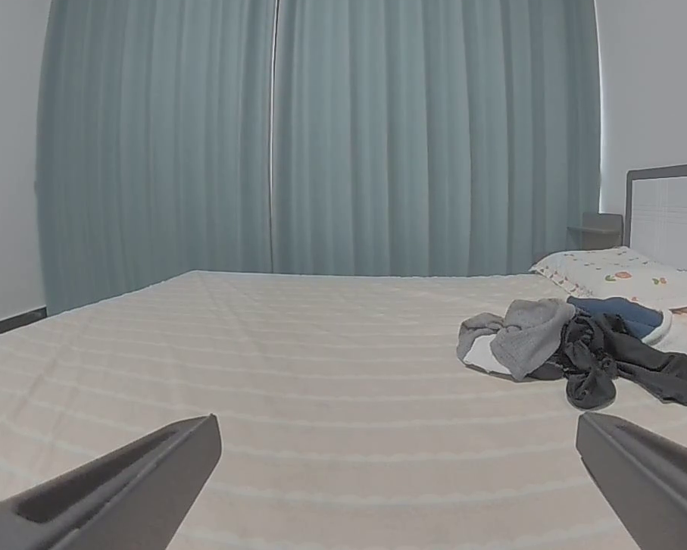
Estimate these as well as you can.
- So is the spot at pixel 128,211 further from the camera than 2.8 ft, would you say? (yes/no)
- Yes.
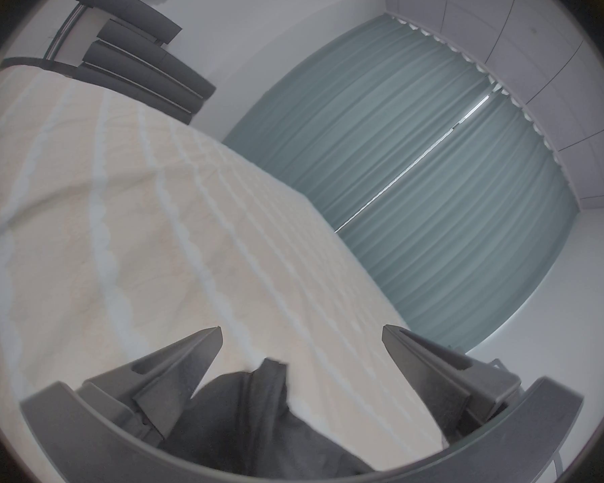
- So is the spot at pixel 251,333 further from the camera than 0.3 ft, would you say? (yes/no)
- Yes.
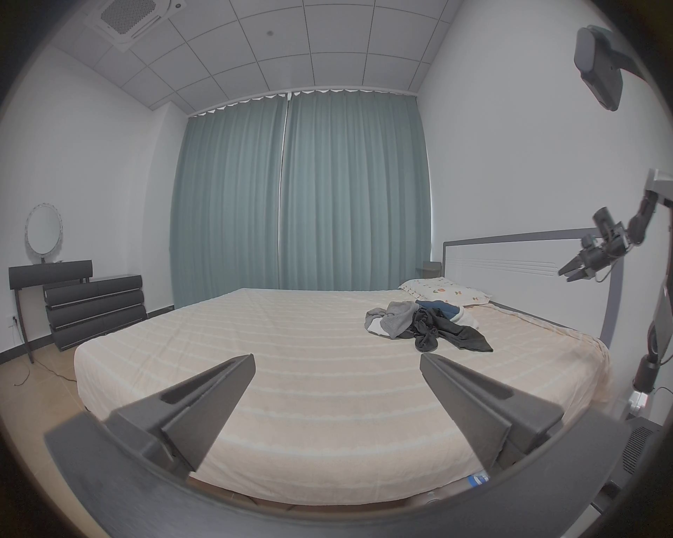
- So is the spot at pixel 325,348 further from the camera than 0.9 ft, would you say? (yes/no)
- Yes.
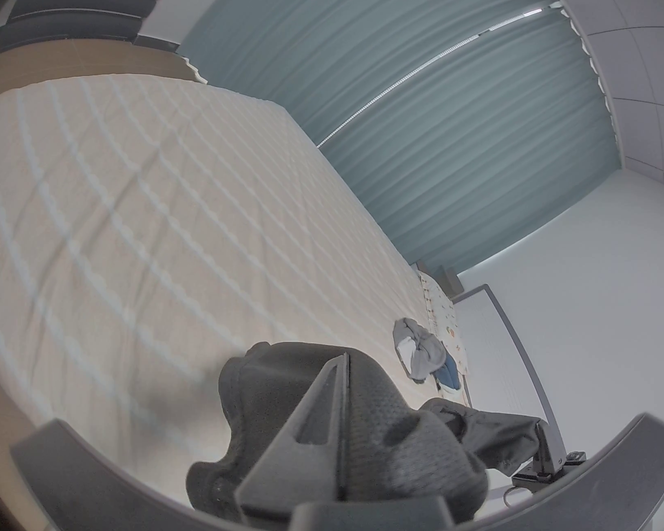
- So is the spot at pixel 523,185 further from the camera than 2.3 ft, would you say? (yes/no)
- Yes.
